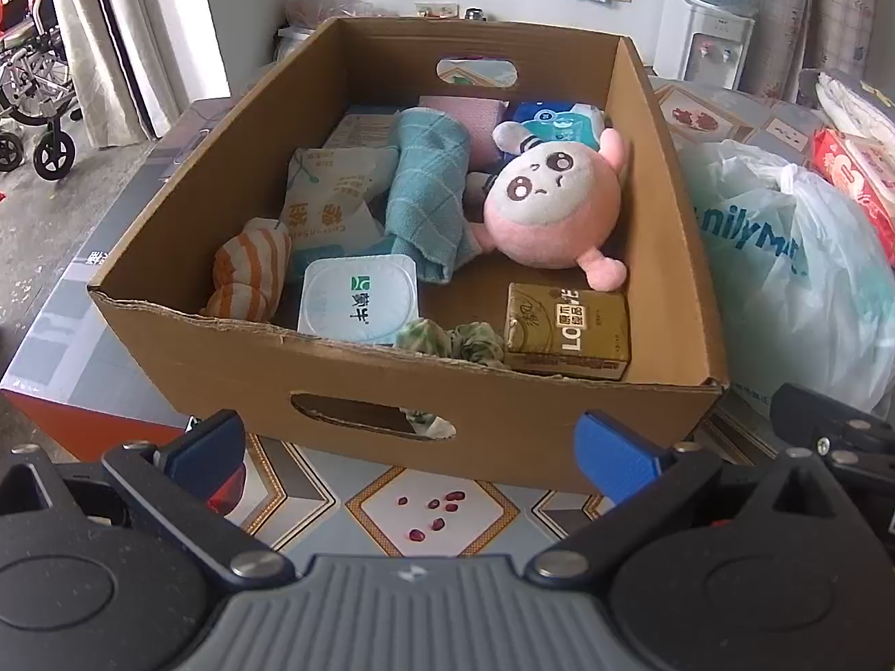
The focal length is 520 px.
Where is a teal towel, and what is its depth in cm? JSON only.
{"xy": [430, 184], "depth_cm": 34.8}
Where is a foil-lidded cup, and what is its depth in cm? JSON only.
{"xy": [361, 301], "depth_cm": 27.2}
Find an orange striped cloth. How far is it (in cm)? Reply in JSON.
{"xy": [251, 270], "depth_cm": 29.8}
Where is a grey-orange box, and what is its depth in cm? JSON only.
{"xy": [82, 321], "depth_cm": 42.4}
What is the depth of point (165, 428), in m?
0.36
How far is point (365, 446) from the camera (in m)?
0.28
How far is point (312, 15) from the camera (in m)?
1.65
